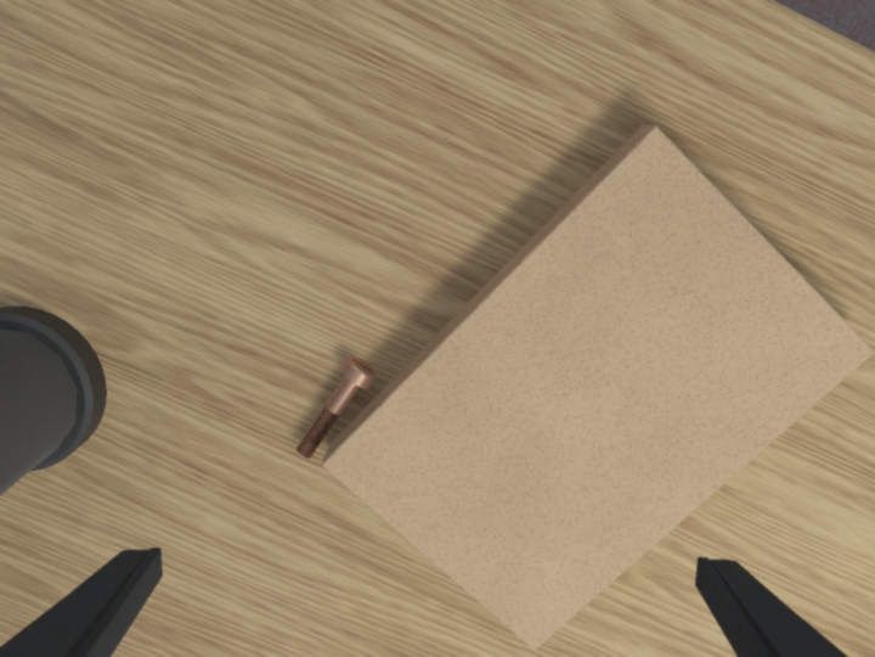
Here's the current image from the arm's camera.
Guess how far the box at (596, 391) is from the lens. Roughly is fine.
409 millimetres

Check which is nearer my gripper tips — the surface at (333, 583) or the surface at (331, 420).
the surface at (331, 420)

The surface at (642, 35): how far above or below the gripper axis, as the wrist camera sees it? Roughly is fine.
131 millimetres up

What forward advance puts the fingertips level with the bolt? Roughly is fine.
274 millimetres

